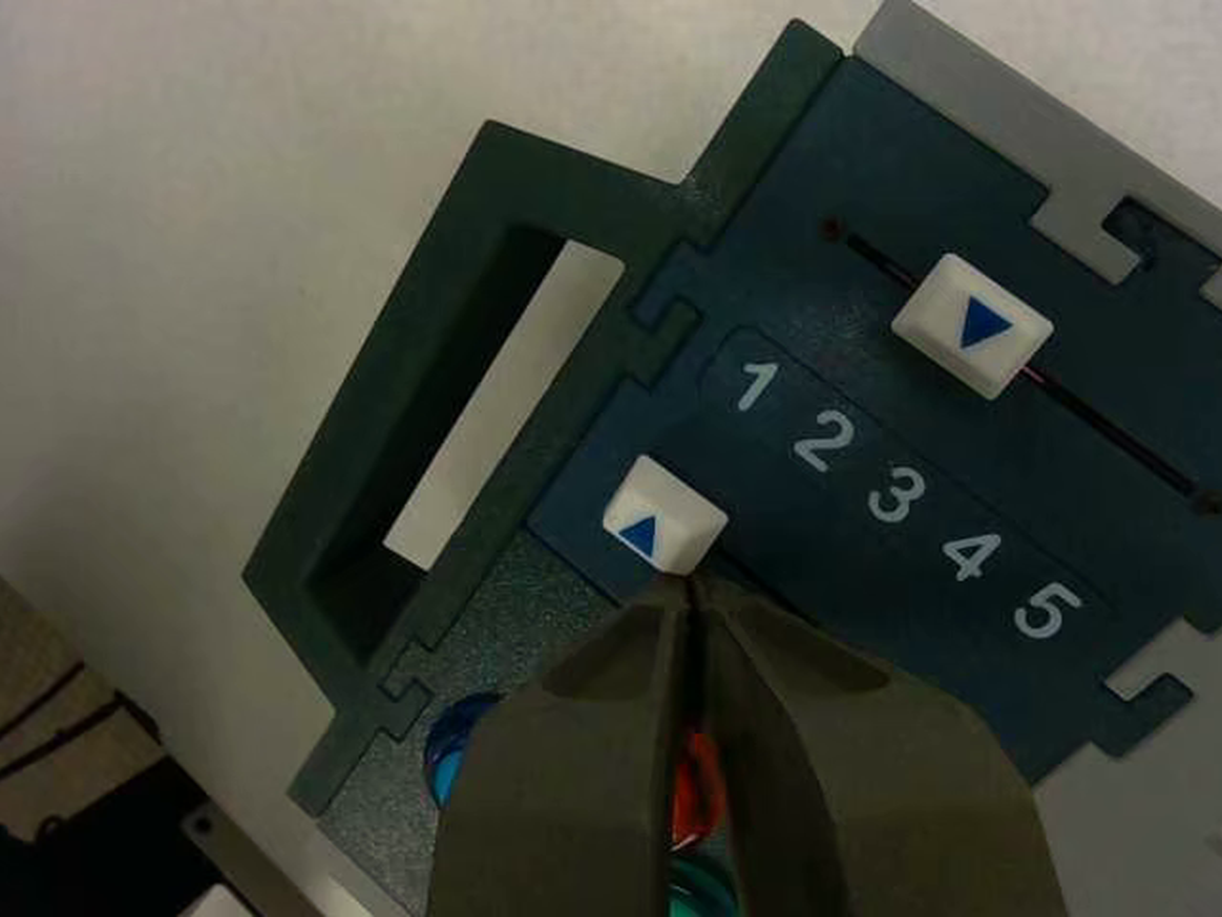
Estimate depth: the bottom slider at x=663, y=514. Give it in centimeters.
13.9 cm, roughly.
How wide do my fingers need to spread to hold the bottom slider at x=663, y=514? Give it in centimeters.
Somewhere near 1.9 cm.
